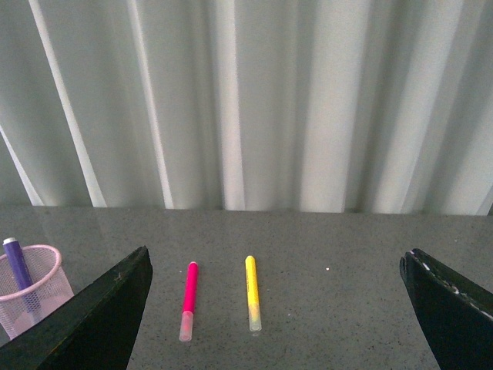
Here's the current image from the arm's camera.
- What's the distance between the gripper's fingertips and the pink pen? No need to be exact.
- 0.40 metres
